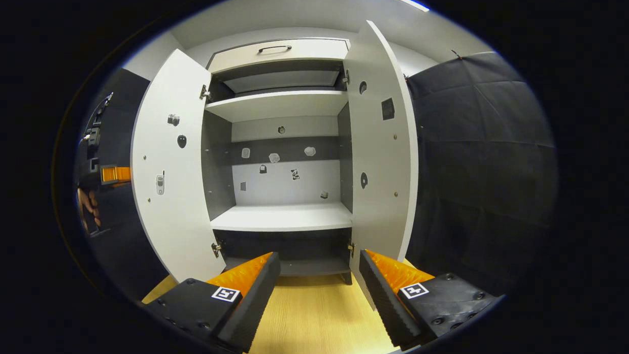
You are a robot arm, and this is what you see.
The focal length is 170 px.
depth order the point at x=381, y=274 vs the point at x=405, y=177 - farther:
The point at x=405, y=177
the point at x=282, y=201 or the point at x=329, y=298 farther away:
The point at x=282, y=201
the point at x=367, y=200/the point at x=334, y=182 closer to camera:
The point at x=367, y=200
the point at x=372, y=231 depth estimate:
32 centimeters
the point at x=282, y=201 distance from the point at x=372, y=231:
52 centimeters
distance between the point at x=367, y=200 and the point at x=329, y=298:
44 centimeters
